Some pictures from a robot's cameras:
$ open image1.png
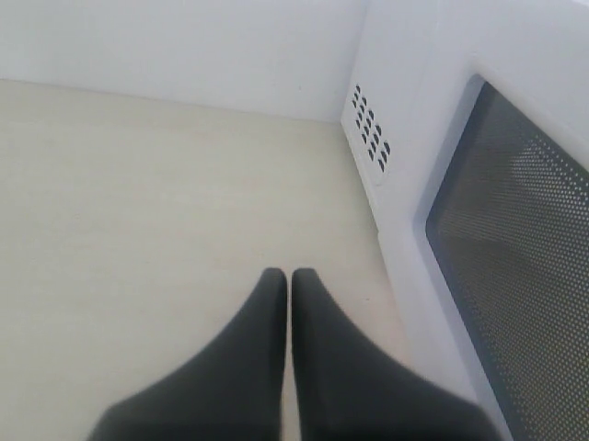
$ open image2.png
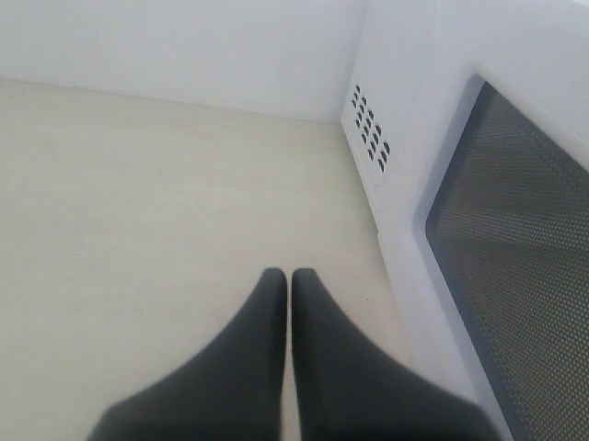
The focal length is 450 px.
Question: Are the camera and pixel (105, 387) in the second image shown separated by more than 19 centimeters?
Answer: Yes

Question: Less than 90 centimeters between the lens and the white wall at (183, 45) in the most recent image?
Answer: Yes

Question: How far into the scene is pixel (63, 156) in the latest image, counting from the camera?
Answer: 49.9 centimeters.

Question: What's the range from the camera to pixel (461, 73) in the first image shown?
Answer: It's roughly 32.8 centimeters from the lens.

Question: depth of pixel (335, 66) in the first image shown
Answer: Close to 63.7 centimeters.

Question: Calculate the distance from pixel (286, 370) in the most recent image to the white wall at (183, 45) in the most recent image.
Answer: They're about 58.8 centimeters apart.

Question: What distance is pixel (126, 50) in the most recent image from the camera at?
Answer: 61.1 centimeters.

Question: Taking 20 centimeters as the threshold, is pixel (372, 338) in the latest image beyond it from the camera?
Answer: Yes

